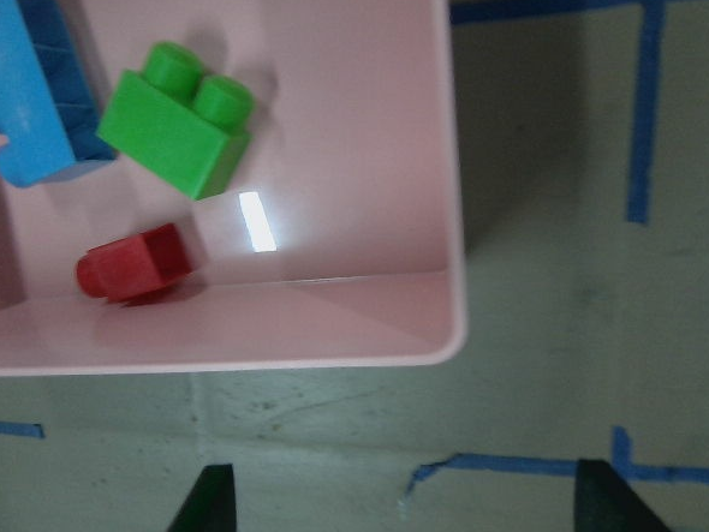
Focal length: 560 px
Q1. Which object lies further away from the lens, the spot at pixel column 127, row 47 or the spot at pixel column 673, row 246?
A1. the spot at pixel column 127, row 47

Q2. Which object lies further away from the lens, the spot at pixel column 114, row 412 or the spot at pixel column 310, row 338?
A2. the spot at pixel column 114, row 412

Q3. Which object lies further away from the lens, the spot at pixel column 180, row 241 or the spot at pixel column 42, row 407?
A3. the spot at pixel column 42, row 407

Q4. How far into the scene is the spot at pixel column 650, row 63, counting from the camera in centimeters?
A4. 25 cm

